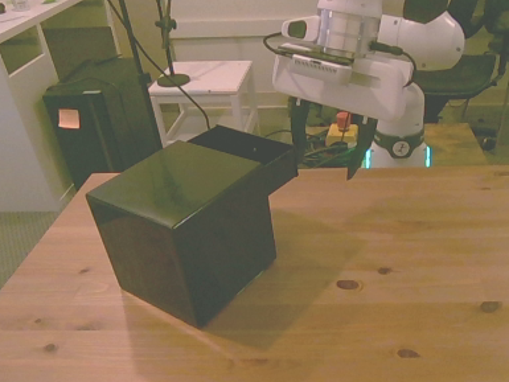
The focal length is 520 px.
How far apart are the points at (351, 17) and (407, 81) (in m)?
0.107
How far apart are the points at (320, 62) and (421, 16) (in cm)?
15.5
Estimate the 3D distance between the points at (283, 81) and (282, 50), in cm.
4.3
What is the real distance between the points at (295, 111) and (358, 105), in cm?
10.9
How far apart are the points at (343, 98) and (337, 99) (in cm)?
0.8
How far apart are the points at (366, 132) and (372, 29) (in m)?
0.134
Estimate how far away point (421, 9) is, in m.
0.711
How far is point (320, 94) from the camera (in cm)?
71.9
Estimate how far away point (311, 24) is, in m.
0.678
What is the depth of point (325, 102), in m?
0.719
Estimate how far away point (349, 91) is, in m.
0.695
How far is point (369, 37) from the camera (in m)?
0.664
